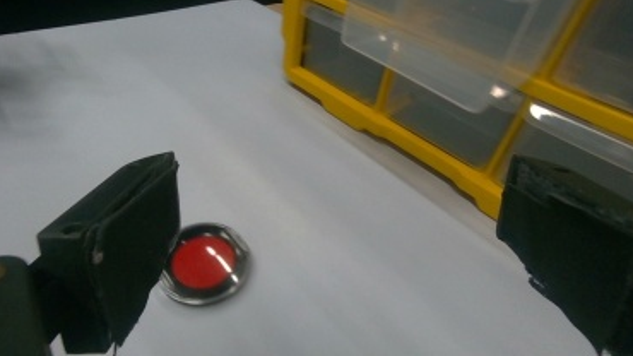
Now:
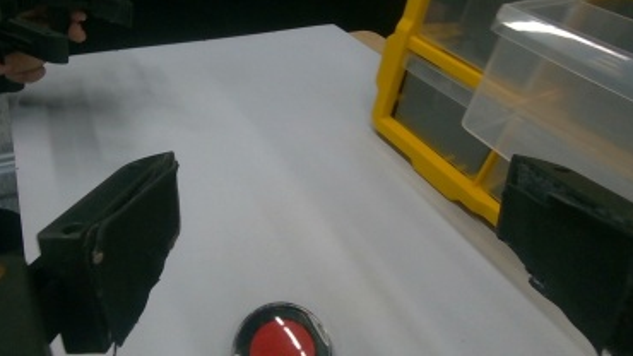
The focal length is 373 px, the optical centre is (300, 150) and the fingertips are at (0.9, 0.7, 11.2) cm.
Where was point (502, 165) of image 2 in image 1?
[399, 86]
